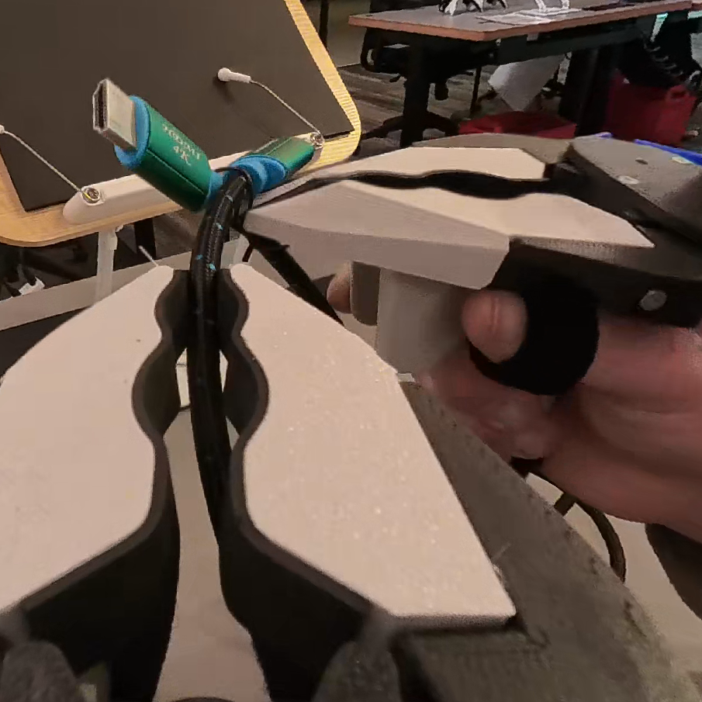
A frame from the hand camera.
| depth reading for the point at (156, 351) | 9 centimetres. |
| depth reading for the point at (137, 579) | 7 centimetres. |
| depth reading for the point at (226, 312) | 12 centimetres. |
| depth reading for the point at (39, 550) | 6 centimetres. |
